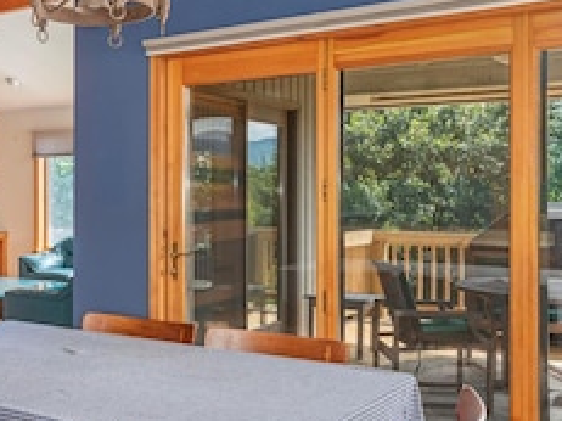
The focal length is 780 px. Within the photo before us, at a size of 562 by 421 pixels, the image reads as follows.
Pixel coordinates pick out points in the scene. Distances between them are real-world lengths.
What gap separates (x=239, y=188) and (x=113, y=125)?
0.83 metres

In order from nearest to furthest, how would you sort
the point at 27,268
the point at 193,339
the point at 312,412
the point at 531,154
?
the point at 312,412, the point at 193,339, the point at 531,154, the point at 27,268

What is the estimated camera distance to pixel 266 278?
4089mm

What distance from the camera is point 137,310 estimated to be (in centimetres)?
428

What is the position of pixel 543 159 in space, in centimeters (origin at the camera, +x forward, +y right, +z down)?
(352, 103, -21)

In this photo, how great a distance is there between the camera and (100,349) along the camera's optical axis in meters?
2.49

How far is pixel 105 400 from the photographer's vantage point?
6.23 feet

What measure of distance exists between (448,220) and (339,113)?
69 centimetres

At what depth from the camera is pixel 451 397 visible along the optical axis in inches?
150

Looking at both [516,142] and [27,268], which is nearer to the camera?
[516,142]

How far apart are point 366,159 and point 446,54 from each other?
1.86ft

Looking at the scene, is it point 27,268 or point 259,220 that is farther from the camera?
point 27,268

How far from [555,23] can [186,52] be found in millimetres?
1698

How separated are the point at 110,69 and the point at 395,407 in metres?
2.81

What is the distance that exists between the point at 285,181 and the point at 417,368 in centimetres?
106

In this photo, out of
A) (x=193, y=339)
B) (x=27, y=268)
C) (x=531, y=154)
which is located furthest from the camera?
(x=27, y=268)

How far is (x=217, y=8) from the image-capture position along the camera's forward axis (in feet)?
13.2

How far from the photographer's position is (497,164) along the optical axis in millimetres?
3600

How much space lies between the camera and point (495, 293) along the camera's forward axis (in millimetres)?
3637

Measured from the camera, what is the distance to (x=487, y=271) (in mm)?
3647

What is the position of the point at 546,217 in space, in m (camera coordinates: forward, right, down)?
(3.53, 1.04, 0.03)

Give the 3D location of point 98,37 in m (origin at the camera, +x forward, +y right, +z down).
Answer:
(4.32, -1.04, -0.99)

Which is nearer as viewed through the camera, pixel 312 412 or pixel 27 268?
pixel 312 412
